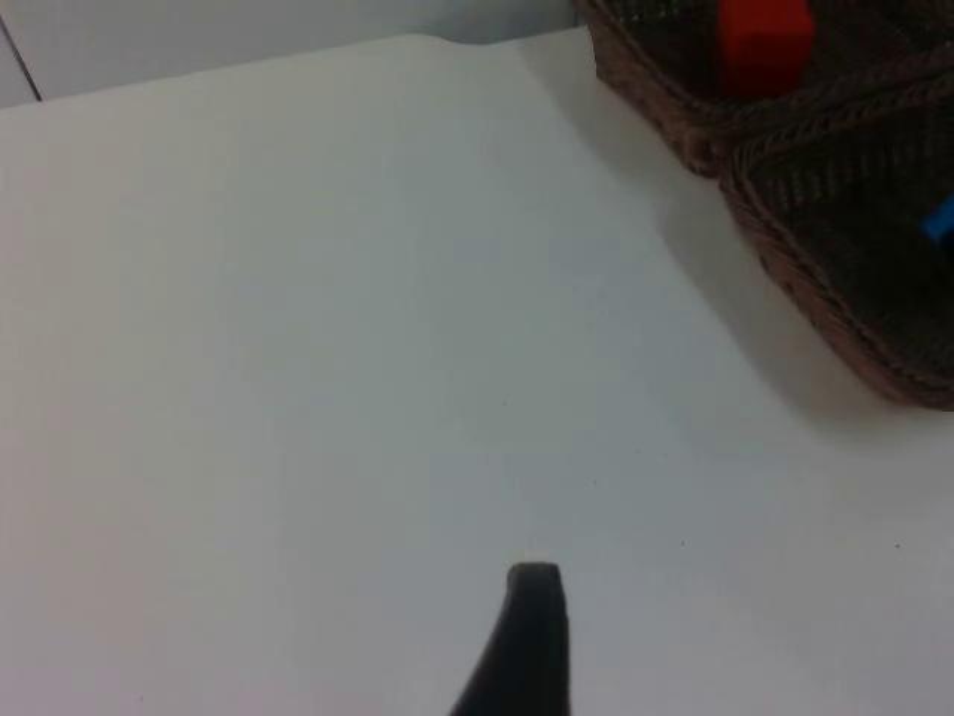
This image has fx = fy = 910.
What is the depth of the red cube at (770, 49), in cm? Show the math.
Real size ~ 5.6 cm
Endpoints: (719, 49), (811, 49)
Apparent size = 811 - 719 = 92 px
Distance = focal length * real size / apparent size = 910 * 5.6 / 92 = 55.4 cm
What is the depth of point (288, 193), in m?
0.595
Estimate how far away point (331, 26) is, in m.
0.666
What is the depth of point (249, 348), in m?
0.523
